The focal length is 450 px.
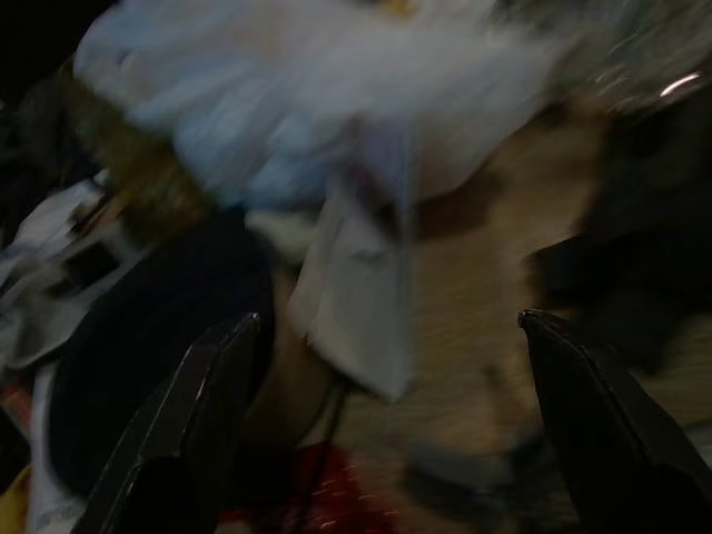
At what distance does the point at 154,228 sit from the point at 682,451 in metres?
0.228

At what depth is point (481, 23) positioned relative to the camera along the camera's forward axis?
169mm

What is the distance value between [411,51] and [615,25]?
9.4 cm

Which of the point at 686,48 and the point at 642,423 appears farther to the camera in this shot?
the point at 686,48

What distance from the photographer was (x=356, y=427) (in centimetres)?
15.3

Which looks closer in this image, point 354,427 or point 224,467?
point 224,467

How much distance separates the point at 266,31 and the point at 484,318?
123 mm

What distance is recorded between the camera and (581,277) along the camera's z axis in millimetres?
149

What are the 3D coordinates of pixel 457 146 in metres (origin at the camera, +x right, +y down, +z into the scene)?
(0.030, -0.034, 0.132)

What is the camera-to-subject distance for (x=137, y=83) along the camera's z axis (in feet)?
0.545

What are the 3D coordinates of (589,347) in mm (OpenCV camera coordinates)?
(43, 16, 83)

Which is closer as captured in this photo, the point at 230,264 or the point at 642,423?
the point at 642,423

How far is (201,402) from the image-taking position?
0.073 metres

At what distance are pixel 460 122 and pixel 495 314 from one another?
0.070 meters

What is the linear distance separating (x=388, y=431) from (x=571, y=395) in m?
0.076

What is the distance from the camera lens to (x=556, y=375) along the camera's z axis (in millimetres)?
91

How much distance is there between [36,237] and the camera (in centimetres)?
32.3

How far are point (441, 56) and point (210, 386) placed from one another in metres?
0.105

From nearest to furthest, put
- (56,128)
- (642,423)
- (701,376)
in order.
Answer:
(642,423) < (701,376) < (56,128)

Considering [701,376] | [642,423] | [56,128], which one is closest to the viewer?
[642,423]

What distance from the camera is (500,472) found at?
0.130 metres

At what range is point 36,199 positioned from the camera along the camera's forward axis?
357mm

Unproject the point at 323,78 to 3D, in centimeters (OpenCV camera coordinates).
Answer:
(-1.0, -5.6, 13.9)
